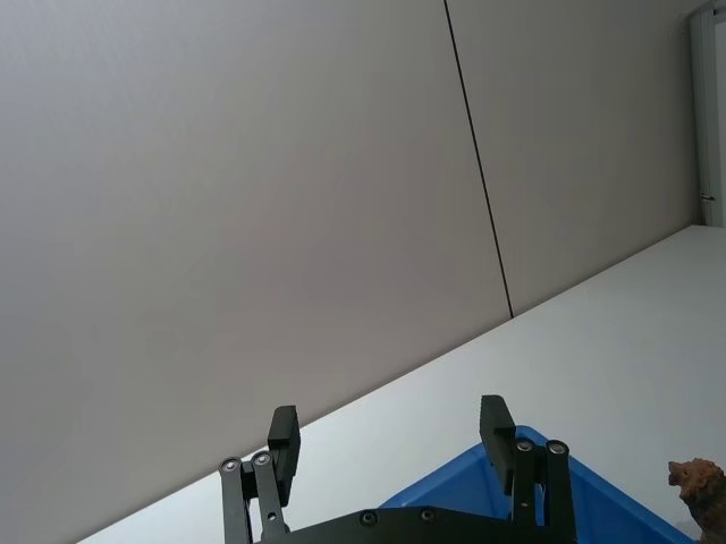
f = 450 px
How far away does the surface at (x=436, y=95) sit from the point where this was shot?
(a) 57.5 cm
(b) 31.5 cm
a
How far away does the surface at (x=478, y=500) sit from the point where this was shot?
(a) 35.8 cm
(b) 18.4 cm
a
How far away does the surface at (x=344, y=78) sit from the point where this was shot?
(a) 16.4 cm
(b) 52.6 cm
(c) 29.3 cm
b
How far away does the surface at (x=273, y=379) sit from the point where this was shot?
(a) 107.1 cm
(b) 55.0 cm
b
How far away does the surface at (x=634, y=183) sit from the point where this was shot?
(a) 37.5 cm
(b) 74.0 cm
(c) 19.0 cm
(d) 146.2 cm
b
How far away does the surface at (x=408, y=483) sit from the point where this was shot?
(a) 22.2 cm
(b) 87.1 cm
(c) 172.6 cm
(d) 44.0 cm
d
